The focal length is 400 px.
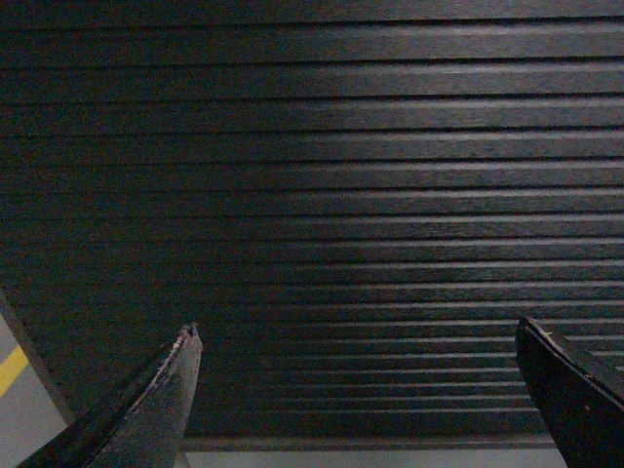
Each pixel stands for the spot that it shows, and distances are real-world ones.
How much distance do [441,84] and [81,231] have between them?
1.009 ft

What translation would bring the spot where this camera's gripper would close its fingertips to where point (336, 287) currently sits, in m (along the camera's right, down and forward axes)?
(0.006, 0.019, 0.257)

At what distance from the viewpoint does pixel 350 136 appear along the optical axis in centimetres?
28.5

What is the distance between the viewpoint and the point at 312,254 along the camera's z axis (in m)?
0.339

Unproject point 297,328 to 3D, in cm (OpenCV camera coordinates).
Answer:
(-2.2, 8.3, 37.7)

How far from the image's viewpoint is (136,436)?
0.236 ft

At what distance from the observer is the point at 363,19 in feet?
0.812

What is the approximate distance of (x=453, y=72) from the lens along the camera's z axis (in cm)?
26.7

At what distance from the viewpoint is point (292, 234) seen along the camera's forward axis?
1.075ft

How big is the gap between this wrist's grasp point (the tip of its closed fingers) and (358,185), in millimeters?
211

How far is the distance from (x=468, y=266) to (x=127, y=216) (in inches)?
11.51

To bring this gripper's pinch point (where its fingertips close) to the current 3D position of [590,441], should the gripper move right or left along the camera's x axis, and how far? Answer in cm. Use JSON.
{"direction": "right", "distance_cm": 4.3}

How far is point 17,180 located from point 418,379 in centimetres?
40.6

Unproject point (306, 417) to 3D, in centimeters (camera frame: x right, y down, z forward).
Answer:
(-1.6, 20.0, 44.4)

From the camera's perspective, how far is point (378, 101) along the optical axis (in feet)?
0.910

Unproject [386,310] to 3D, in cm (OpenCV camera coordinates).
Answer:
(6.1, 6.4, 36.8)

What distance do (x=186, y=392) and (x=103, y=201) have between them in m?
0.273

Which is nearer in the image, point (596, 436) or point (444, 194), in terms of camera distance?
point (596, 436)

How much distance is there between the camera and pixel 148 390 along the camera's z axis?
7.6 cm

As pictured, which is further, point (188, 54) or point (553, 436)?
point (188, 54)

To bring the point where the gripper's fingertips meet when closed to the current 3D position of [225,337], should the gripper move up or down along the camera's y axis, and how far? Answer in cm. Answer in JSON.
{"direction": "down", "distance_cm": 6.9}

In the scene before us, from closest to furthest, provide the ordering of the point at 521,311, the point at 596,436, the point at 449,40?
the point at 596,436 → the point at 449,40 → the point at 521,311

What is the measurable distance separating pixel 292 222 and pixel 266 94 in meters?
0.101

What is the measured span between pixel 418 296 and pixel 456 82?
185 mm

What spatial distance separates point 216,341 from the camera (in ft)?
1.234

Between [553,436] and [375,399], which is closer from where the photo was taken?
[553,436]

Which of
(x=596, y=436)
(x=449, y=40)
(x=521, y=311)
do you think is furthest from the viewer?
(x=521, y=311)
